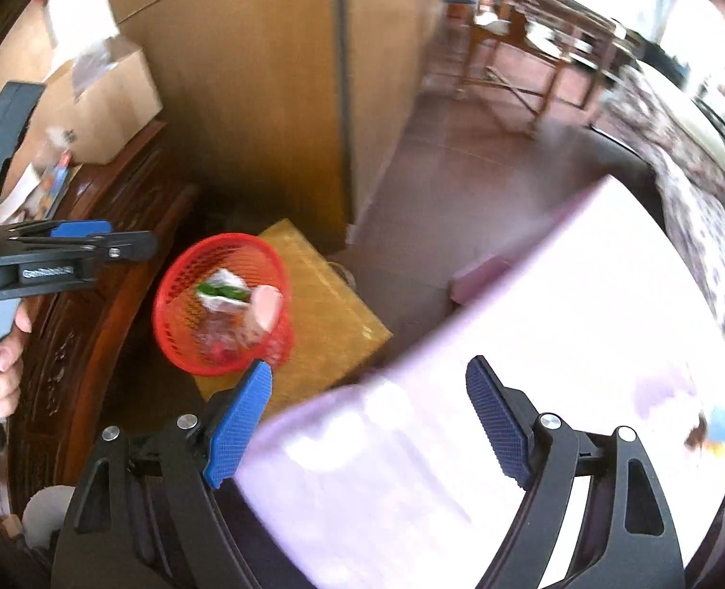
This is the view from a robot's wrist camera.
3D dist the surface at (311, 467) to the surface at (595, 305) - 9.7 in.
depth of the surface at (595, 305) - 7.5 in.
farther from lens, the surface at (380, 188) or the surface at (419, 262) - The surface at (380, 188).
distance camera to the surface at (311, 467) - 6.0 in.
camera depth of the surface at (248, 296) - 18.6 in.
the surface at (380, 188) / the surface at (248, 296) distance - 23.8 in.
range to the surface at (294, 40) - 12.1 in.
